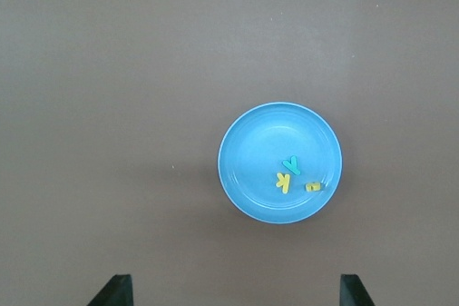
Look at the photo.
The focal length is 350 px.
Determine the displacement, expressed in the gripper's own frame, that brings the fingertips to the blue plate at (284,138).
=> Right 2.0 in / up 1.7 in / forward 16.4 in
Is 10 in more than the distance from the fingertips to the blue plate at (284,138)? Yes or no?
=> No
